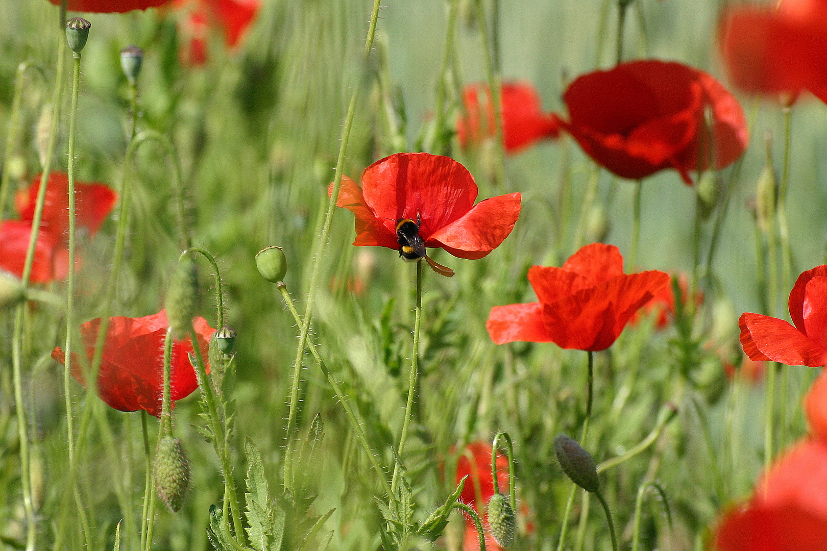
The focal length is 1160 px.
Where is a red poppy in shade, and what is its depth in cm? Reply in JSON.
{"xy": [578, 302], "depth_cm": 38.6}
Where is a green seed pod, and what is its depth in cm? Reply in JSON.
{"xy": [183, 297], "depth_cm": 34.6}
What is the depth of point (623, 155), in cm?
50.6
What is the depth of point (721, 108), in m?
0.530
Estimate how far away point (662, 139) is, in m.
0.507
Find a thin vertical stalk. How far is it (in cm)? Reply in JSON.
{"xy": [410, 377], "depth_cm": 37.4}
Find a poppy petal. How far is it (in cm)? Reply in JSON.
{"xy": [600, 310], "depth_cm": 38.9}
